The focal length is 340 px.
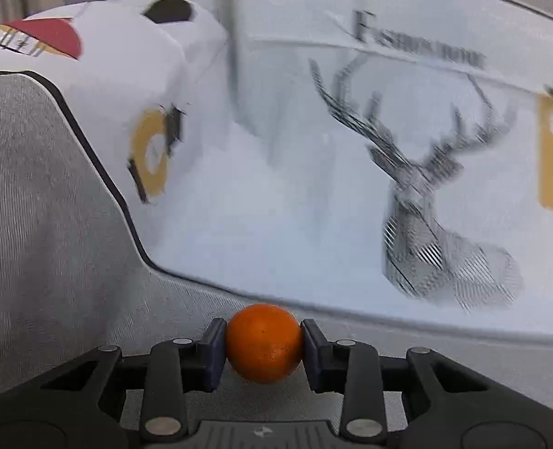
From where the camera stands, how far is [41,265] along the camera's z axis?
126 millimetres

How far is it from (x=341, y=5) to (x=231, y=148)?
0.525 feet

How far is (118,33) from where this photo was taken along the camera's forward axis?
0.195 metres

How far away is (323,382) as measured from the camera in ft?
0.324

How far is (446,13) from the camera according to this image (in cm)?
23.4

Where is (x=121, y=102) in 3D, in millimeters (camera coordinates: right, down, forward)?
(-84, -68, 166)

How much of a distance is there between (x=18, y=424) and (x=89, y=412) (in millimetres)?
17

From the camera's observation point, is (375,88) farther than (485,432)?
Yes

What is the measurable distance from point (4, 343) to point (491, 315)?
0.947 ft

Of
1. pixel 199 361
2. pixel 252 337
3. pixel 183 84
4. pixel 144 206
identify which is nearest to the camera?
pixel 199 361

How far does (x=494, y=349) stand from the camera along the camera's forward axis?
0.186 metres

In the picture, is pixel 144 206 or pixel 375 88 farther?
pixel 375 88

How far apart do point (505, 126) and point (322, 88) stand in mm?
169

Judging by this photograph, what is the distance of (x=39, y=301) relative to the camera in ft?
0.411

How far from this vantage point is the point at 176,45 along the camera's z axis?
22.7 cm

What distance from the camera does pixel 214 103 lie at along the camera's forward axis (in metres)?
0.278

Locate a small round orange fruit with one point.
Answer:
(263, 344)

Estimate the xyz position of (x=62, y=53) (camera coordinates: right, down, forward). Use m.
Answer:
(-0.124, -0.103, 0.155)
